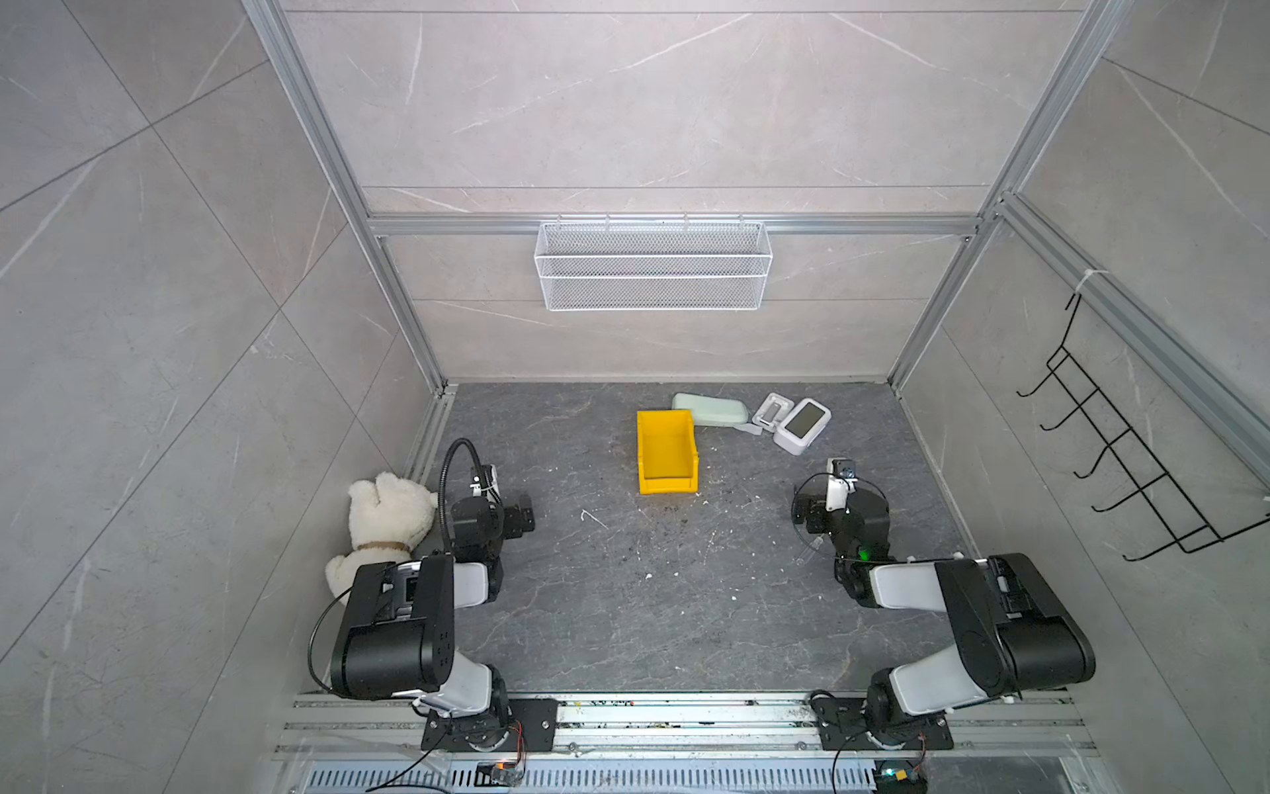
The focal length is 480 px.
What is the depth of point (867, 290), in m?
1.070
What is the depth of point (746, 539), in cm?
95.9
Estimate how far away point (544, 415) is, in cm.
116.7
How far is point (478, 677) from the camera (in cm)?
63.3
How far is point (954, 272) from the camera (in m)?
1.013
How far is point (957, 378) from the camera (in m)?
1.059
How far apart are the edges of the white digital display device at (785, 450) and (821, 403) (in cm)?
15.6
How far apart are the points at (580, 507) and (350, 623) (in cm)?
55.9
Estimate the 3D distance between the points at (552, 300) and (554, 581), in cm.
55.0
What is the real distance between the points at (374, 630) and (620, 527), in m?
0.552
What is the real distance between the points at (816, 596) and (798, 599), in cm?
3.5
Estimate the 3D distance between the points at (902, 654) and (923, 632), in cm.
6.2
